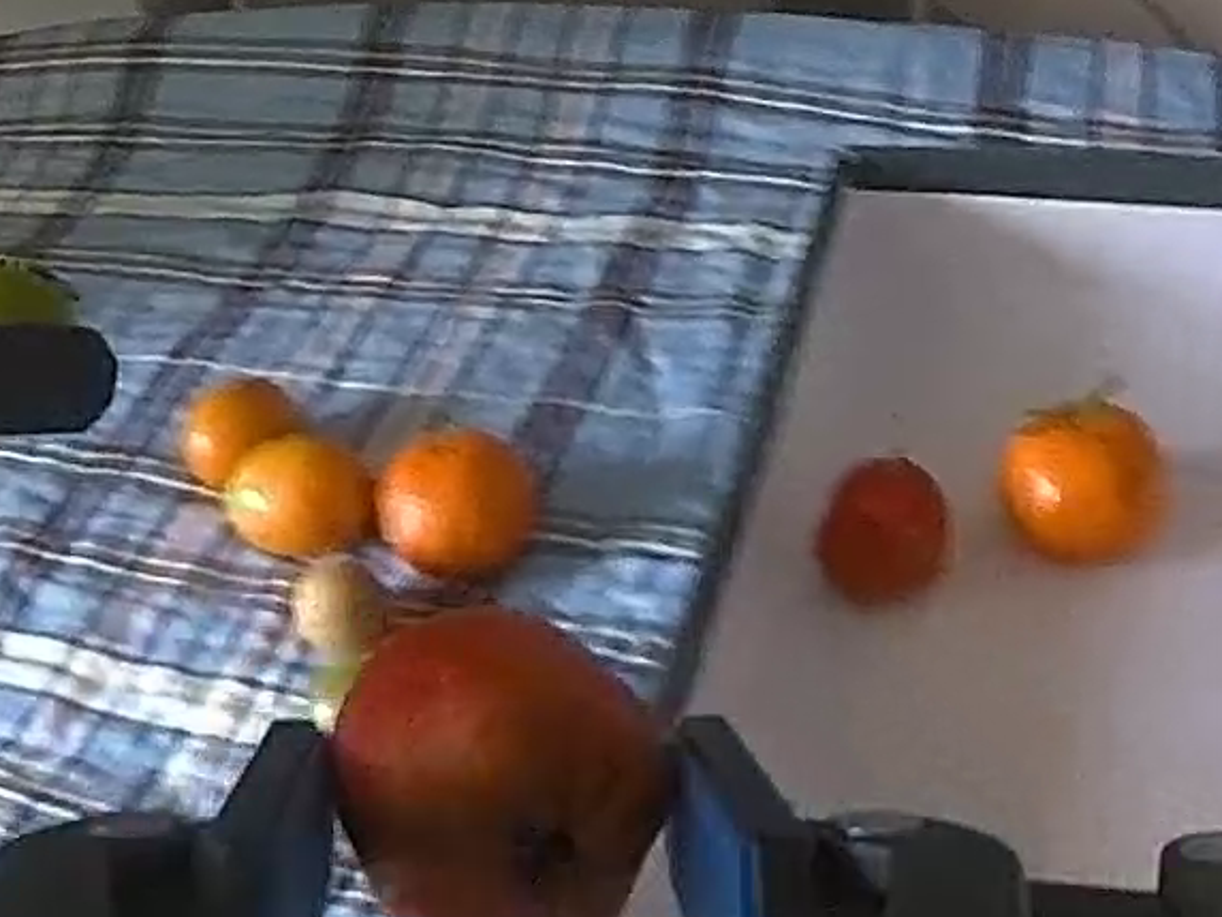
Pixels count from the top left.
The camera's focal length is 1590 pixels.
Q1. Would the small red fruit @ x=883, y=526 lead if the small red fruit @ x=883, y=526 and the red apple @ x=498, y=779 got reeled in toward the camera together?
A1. no

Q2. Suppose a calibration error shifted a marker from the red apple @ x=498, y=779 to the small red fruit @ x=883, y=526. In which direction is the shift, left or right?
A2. right

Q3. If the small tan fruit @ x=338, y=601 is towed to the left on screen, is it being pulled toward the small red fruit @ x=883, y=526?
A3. no

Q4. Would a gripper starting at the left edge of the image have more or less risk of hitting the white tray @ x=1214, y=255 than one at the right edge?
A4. less

